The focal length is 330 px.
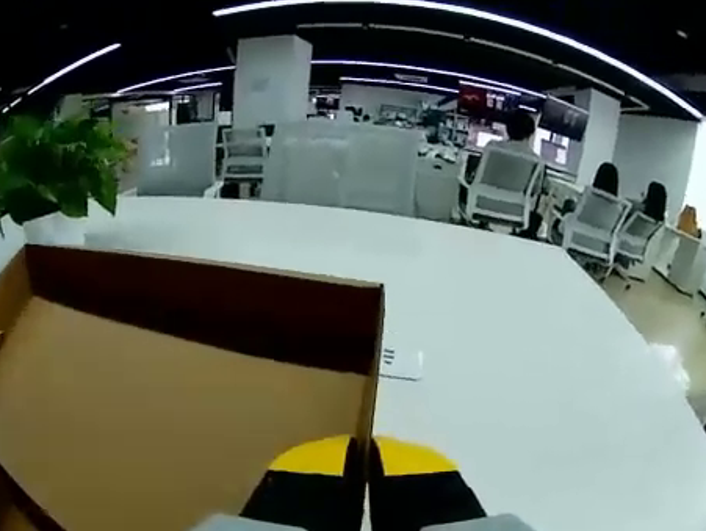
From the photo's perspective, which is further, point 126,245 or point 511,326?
point 126,245

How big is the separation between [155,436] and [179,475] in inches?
0.96

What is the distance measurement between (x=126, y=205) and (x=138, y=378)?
1.033 meters

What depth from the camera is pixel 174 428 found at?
12.6 cm

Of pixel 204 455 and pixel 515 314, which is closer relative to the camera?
pixel 204 455

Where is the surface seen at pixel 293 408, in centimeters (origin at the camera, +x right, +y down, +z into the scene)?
(-2.7, 6.4, 13.8)

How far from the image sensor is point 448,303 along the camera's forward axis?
495mm

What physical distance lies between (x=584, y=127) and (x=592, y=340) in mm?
3259

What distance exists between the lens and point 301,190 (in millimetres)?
973

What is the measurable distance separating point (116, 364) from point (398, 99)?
569.1 centimetres

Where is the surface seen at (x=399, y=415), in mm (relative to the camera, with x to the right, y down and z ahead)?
(46, 144, 291)

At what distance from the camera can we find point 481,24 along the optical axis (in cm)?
325.5

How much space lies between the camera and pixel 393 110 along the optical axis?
199.34 inches

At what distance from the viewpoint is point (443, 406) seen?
0.997 feet

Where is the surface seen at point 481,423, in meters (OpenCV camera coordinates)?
(0.129, 0.155, 0.283)

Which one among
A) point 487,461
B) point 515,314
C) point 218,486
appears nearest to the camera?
point 218,486

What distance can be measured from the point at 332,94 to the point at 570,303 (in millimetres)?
5517

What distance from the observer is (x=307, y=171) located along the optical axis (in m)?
0.961

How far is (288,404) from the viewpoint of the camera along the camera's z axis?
0.139m

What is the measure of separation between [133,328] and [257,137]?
10.754 feet

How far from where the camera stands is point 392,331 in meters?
0.419

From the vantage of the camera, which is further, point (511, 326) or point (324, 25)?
point (324, 25)

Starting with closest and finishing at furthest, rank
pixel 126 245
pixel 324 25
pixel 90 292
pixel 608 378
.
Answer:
pixel 90 292, pixel 608 378, pixel 126 245, pixel 324 25
